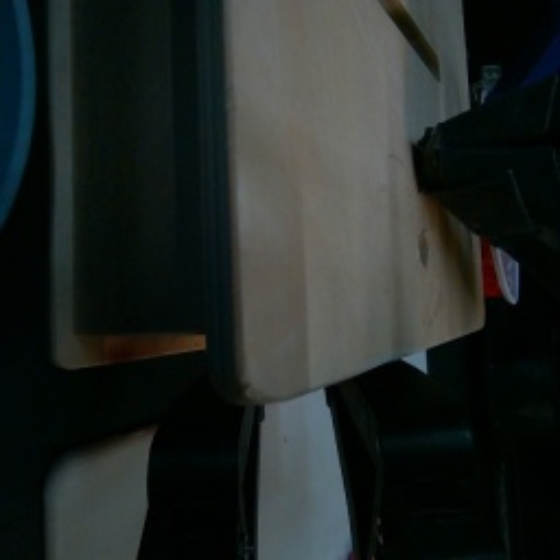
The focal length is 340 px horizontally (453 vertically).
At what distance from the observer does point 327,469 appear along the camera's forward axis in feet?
0.697

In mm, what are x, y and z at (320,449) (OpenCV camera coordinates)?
(25, 78, 209)

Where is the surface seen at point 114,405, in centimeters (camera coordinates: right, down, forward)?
(-6.2, 3.5, 12.7)

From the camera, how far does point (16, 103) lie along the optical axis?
7.2 centimetres

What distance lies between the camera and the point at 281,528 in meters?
0.183

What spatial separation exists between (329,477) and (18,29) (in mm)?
212

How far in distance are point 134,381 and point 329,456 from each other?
131 millimetres

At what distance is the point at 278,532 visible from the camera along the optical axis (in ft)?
0.598

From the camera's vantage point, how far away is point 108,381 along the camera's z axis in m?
0.126

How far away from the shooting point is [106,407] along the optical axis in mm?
125

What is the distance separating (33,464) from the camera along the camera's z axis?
11.0 cm

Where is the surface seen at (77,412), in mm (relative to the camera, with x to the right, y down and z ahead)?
(-71, 35, 119)

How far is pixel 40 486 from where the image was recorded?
0.111 m

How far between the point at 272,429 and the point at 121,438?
0.080m

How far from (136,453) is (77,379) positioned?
0.032 meters

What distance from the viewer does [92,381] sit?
122 mm
